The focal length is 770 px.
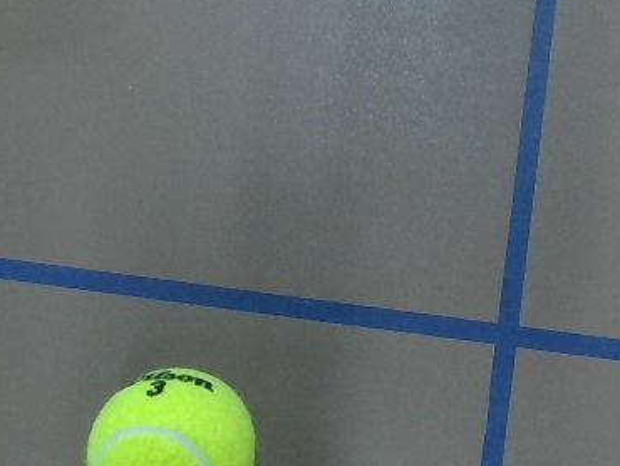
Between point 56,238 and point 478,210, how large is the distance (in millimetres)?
205

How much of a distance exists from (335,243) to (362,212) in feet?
0.066

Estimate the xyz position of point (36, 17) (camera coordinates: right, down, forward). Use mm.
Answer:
(-137, -108, 402)

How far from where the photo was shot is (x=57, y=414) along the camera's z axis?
37.2 centimetres

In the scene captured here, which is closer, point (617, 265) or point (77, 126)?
point (617, 265)

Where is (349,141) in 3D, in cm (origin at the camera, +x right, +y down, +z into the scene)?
(2.0, -4.5, 38.1)

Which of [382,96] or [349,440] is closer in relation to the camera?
[349,440]

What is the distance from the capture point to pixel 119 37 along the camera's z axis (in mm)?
397

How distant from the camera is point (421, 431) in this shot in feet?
1.173

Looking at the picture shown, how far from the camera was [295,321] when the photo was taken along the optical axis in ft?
1.214

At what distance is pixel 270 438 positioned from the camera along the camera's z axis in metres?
0.363

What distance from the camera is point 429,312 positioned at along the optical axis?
14.39 inches

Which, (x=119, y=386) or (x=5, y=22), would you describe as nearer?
(x=119, y=386)

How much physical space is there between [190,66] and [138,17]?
37 mm

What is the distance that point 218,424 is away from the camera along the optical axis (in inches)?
12.24

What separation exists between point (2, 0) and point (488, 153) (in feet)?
0.837

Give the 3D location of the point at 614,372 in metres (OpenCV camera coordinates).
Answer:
(0.143, 0.066, 0.355)

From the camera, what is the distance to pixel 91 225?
384mm

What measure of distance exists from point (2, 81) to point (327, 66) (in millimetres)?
162

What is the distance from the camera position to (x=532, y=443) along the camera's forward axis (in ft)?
1.157

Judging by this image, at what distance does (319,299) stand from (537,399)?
0.113m
